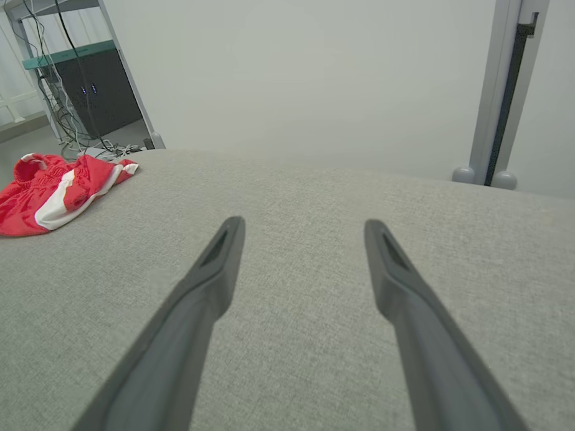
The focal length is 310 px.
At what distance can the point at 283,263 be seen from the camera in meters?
0.25

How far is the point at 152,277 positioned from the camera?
26.6cm

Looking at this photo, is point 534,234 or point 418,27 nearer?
point 534,234

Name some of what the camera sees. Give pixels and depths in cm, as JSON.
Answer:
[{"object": "garment", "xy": [51, 192], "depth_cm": 40.8}]

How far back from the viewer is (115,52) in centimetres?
182.4

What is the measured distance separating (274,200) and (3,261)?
0.981ft

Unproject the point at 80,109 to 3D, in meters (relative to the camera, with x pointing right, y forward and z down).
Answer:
(-1.240, 1.854, -0.634)

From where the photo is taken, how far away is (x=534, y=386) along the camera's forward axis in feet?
0.48

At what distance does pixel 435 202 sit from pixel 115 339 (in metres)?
0.30

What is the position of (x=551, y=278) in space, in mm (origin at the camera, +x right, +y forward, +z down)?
(185, 197, 45)

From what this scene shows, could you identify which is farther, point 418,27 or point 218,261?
point 418,27

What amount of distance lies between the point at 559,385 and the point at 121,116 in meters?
2.31

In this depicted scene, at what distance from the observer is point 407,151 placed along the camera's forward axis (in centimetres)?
61.5

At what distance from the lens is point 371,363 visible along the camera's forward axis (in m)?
0.17

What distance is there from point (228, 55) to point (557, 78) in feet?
2.18

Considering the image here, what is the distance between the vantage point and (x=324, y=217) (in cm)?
30.0

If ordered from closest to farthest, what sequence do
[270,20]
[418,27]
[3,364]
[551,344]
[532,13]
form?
[551,344] → [3,364] → [532,13] → [418,27] → [270,20]

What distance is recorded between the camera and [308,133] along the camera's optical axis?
0.73m
